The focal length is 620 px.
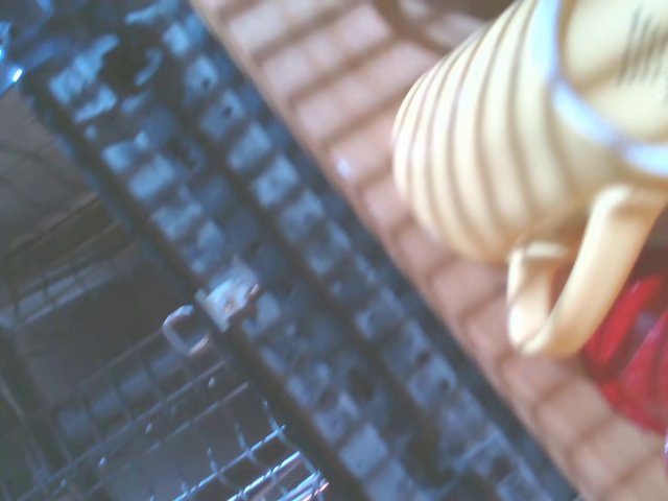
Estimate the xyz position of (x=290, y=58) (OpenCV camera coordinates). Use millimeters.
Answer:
(-23, -87, 281)

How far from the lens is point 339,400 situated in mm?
346

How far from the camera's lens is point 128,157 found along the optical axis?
0.350 metres

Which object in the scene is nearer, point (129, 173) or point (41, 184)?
point (129, 173)

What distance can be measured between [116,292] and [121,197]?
25.9 centimetres

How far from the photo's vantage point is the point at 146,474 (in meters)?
0.567

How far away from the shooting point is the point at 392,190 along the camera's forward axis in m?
0.280

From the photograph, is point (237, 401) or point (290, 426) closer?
point (290, 426)

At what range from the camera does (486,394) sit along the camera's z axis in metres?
0.349

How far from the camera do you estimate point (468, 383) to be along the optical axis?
35.2 cm

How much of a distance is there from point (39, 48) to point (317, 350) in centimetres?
22.7

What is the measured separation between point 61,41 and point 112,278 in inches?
11.08

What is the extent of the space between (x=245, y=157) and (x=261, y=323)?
94 mm

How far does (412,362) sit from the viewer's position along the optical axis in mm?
351

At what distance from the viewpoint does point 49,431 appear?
22.35 inches

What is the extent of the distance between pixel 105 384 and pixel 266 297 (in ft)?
0.986

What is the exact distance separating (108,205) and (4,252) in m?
0.290

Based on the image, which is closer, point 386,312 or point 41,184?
point 386,312

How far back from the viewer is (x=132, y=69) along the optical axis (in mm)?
352

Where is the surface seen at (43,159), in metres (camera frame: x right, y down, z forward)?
(-0.226, -0.072, 0.477)

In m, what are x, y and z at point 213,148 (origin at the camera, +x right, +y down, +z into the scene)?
(-0.073, -0.059, 0.352)
